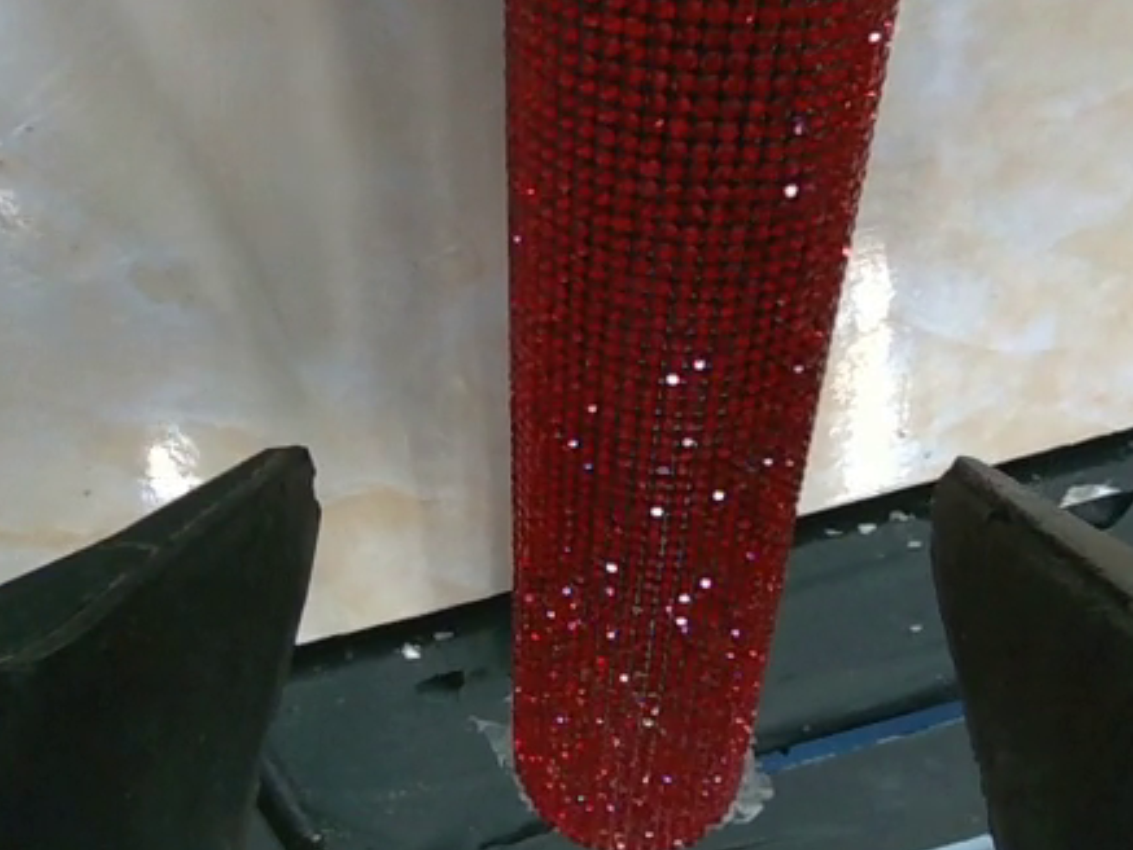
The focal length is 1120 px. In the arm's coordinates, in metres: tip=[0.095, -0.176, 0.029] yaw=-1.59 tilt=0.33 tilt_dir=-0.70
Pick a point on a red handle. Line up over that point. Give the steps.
Red handle: at (701, 185)
Going straight down, the gripper lands at: (611, 485)
Gap right in the picture ≈ 0.005 m
Gap up in the picture ≈ 0.053 m
Picture right, in the arm's axes = (cos(yaw), sin(yaw)) = (cos(-1.59), sin(-1.59)) = (-0.019, -1.000)
Picture up, in the arm's axes = (-sin(yaw), cos(yaw)) = (1.000, -0.019)
Move = gap right × picture right + gap up × picture up = 0.005 × (-0.019, -1.000) + 0.053 × (1.000, -0.019) = (0.053, -0.006) m
New position = tip + move = (0.095, -0.176) + (0.053, -0.006) = (0.148, -0.182) m
Length of the move = √(0.053² + (-0.006)²) = 0.053 m
Already lined up (within 0.02 m)? 0.053 ≥ 0.02, so no
